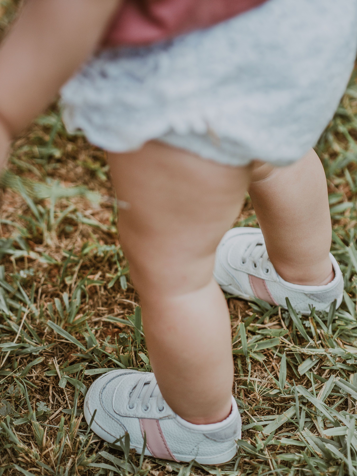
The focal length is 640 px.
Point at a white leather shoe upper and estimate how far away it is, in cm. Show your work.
Position in the image: (155, 420)
Edges: (87, 392), (235, 452)
Span in pixels = √((235 - 87)² + (452 - 392)²) = 160 px
True span ≈ 11.5 cm
Depth = focal length · true span / span in pixels = 640 · 11.5 / 160 = 46.0 cm
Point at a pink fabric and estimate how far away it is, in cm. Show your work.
Position in the image: (155, 439)
Edges: (143, 418), (171, 460)
Span in pixels = √((171 - 143)² + (460 - 418)²) = 50 px
True span ≈ 3.6 cm
Depth = focal length · true span / span in pixels = 640 · 3.6 / 50 = 46.1 cm
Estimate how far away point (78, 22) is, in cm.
30.6
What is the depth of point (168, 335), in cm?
39.2
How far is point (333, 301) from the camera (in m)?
0.538
